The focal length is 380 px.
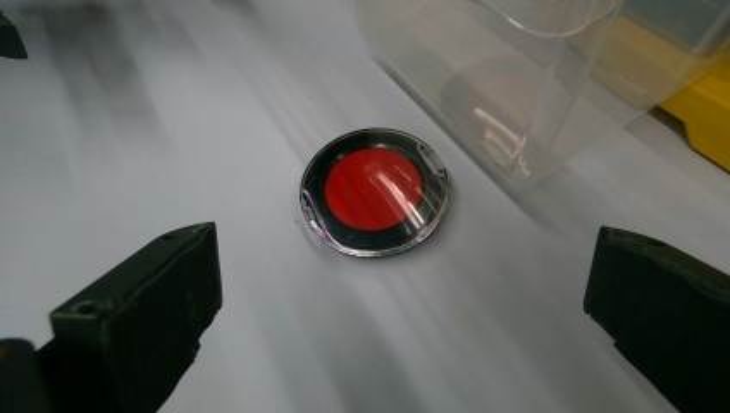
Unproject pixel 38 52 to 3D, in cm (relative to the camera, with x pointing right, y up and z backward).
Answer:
(-20.9, 9.9, -23.9)

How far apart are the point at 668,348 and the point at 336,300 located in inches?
3.95

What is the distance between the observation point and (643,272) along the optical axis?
7.3 centimetres

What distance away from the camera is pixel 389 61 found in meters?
0.21

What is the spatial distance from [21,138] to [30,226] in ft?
0.20

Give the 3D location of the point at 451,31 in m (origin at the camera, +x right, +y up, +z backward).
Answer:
(0.050, 0.100, -0.213)

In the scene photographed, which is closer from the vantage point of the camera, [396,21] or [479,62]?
[479,62]

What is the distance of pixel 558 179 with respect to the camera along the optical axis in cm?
16.0

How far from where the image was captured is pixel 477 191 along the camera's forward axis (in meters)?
0.16

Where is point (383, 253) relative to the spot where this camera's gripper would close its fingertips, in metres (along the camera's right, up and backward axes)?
(-0.002, -0.012, -0.031)

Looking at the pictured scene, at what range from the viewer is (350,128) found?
0.18 m

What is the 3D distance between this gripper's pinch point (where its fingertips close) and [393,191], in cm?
4.5

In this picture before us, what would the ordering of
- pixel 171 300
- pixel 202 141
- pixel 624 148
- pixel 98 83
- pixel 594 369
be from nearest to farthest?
pixel 171 300, pixel 594 369, pixel 624 148, pixel 202 141, pixel 98 83

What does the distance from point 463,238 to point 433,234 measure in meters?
0.01

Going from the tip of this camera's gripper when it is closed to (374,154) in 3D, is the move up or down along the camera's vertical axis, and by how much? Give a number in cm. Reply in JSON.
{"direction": "up", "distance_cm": 2.9}

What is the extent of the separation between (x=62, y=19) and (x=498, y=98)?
0.958ft

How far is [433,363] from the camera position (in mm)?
129

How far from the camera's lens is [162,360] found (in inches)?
2.56

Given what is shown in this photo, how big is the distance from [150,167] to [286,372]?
0.402ft

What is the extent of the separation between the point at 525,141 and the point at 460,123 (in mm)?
31

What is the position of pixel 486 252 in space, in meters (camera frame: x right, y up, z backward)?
(0.048, -0.018, -0.146)

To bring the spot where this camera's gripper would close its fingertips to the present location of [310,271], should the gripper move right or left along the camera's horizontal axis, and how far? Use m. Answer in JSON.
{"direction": "left", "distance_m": 0.030}

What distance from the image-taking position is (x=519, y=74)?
0.19 metres

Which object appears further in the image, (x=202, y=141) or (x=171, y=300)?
(x=202, y=141)

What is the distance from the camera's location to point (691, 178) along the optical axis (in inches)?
6.08

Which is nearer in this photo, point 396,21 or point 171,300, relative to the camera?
point 171,300

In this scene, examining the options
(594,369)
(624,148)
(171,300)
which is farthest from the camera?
(624,148)
